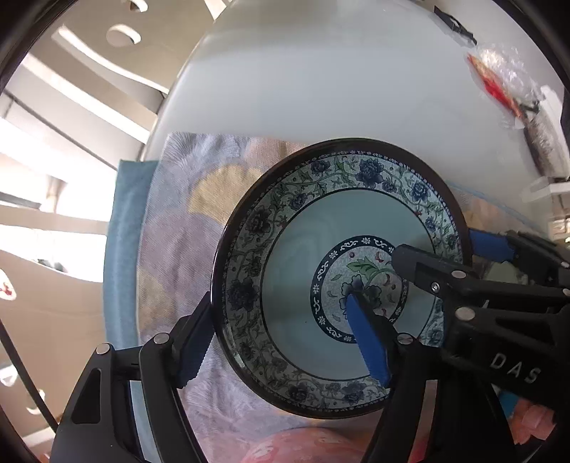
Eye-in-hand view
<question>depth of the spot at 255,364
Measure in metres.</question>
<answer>0.114 metres</answer>
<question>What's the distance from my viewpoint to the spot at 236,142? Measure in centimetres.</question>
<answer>14.3 centimetres</answer>
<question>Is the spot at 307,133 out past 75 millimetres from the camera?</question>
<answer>yep</answer>
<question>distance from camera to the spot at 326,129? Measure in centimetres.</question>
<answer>15.2 centimetres</answer>
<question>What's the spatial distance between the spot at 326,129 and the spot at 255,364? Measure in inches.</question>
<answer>6.6 inches</answer>
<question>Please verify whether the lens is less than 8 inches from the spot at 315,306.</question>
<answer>yep</answer>
